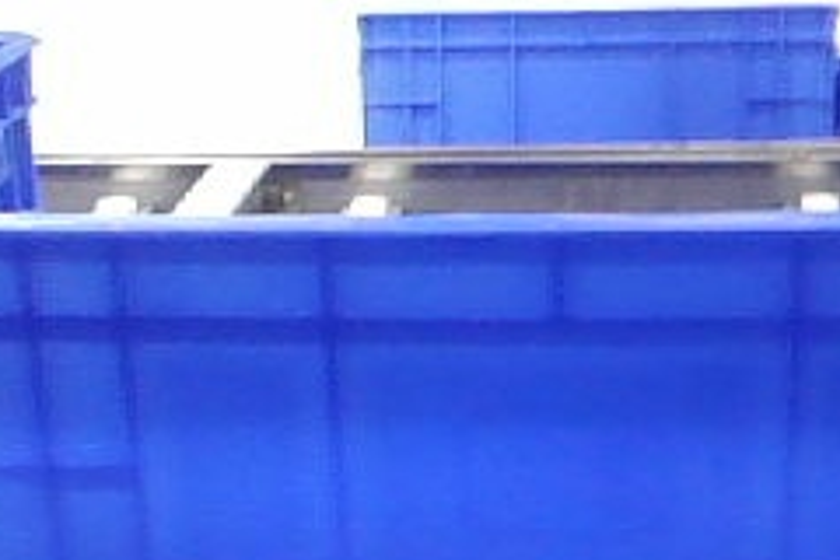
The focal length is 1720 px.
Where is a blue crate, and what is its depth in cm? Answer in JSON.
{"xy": [582, 75], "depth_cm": 154.6}
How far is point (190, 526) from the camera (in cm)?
54.6
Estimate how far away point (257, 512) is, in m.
0.54
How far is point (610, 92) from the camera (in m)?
1.55
